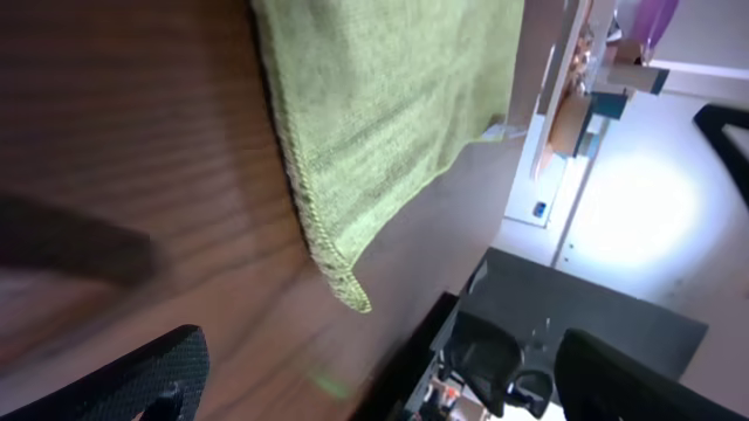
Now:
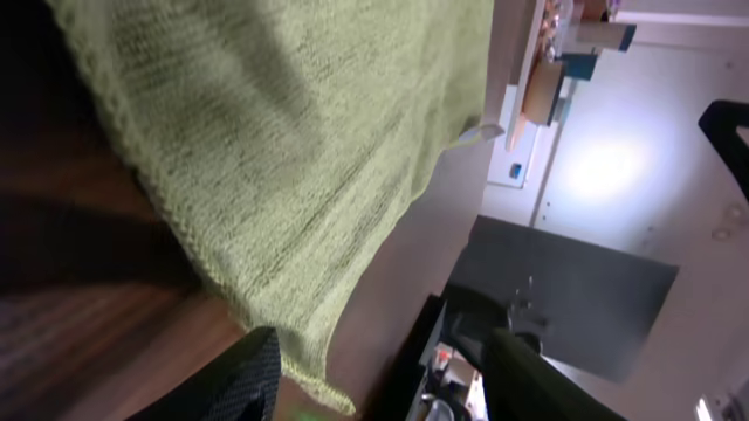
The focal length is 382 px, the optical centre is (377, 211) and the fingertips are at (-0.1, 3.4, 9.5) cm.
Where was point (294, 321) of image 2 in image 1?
[331, 223]
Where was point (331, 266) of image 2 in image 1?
[366, 191]
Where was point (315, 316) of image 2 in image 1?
[348, 229]
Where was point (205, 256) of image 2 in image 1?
[286, 114]
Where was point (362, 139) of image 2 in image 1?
[402, 88]
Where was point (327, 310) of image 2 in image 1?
[357, 231]
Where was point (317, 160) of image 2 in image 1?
[367, 86]
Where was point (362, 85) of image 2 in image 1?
[408, 38]
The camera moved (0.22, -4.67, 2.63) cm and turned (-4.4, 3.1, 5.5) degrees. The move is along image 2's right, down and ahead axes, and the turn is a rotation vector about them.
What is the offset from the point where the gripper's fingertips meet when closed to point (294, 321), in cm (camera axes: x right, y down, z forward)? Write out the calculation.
In image 1: (331, 223)
Lens distortion: small
With the camera's turn undone = (331, 223) rotated by (4.4, -3.1, -5.5) degrees = (310, 199)
Disparity in y = 199 − 321 = -122 px
Pixels from centre = 199 − 211 = -12 px
Depth = (focal length × move down − pixels from centre × move ahead) / disparity = (382 × (-4.67) − (-12) × 2.63) / (-122) = (-1783.94 − (-31.56)) / (-122) = -1752.38 / (-122) = 14.4 cm
Right of the camera = (x − centre x) × depth / focal length = (294 − 377) × 14.4 / 382 = -3.1 cm
Down from the camera = (y − centre y) × depth / focal length = (321 − 211) × 14.4 / 382 = 4.1 cm
From the fingertips = (right, down, depth) − fingertips = (-3.1, 4.1, 14.4) − (-0.1, 3.4, 9.5) = (-3.0, 0.7, 4.9) cm
Would closing now pinch that exact spot? no
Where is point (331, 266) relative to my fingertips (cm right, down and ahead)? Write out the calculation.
In image 1: (366, 191)
Lens distortion: small
With the camera's turn undone = (366, 191) rotated by (4.4, -3.1, -5.5) degrees = (342, 163)
Disparity in y = 163 − 266 = -103 px
Pixels from centre = 163 − 211 = -48 px
Depth = (focal length × move down − pixels from centre × move ahead) / disparity = (382 × (-4.67) − (-48) × 2.63) / (-103) = (-1783.94 − (-126.24)) / (-103) = -1657.7 / (-103) = 16.1 cm
Right of the camera = (x − centre x) × depth / focal length = (331 − 377) × 16.1 / 382 = -1.9 cm
Down from the camera = (y − centre y) × depth / focal length = (266 − 211) × 16.1 / 382 = 2.3 cm
From the fingertips = (right, down, depth) − fingertips = (-1.9, 2.3, 16.1) − (-0.1, 3.4, 9.5) = (-1.8, -1.1, 6.6) cm
Would closing now pinch that exact spot? no
